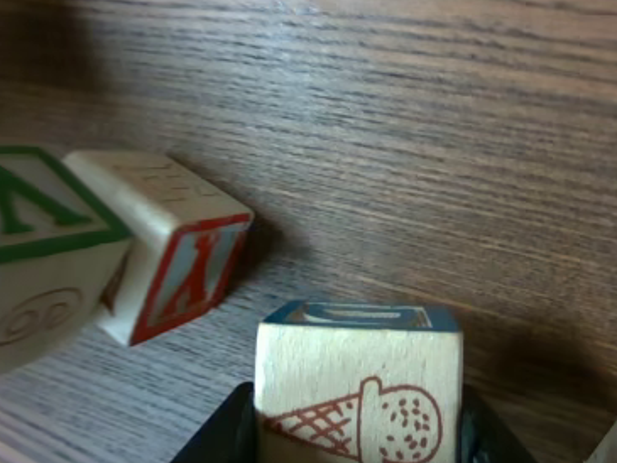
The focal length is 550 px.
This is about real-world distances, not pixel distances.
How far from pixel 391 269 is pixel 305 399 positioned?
4.6 cm

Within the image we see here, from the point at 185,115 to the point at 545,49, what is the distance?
85mm

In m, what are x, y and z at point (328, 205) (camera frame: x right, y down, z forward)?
(0.005, -0.006, 0.123)

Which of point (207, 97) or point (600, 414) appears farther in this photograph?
point (207, 97)

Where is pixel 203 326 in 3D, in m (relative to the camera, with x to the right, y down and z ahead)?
(-0.026, 0.024, 0.144)

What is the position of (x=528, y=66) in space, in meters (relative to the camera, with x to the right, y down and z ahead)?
(0.042, -0.032, 0.101)

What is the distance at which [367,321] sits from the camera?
0.274 feet

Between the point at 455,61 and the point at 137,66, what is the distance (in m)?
0.08

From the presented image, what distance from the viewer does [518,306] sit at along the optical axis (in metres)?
0.11

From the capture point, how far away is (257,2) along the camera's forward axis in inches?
4.91

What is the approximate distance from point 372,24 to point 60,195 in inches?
2.76

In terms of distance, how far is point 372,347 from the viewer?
78 millimetres

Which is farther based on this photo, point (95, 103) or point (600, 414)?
point (95, 103)

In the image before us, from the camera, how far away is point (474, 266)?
111mm

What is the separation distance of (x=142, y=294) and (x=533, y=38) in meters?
0.09

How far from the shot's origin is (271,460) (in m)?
0.08

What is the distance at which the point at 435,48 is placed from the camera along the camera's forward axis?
10.8 centimetres

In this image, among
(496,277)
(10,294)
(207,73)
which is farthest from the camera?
(207,73)

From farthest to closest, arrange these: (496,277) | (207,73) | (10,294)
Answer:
(207,73), (496,277), (10,294)

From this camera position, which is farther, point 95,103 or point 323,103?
point 95,103

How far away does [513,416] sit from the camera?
4.38 inches

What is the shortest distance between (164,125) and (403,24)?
65 mm

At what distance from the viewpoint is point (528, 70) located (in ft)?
0.33
